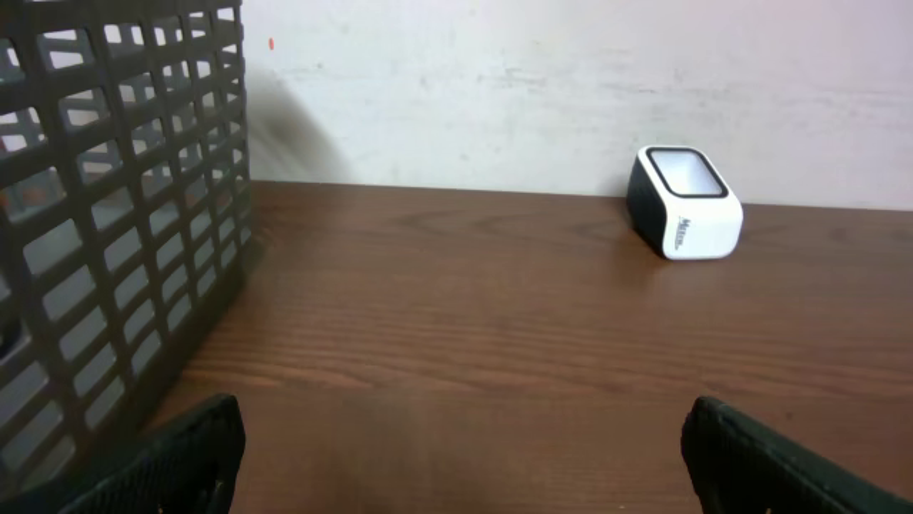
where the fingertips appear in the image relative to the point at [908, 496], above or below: above
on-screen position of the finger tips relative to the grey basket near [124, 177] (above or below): below
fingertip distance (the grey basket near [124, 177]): 0.229m
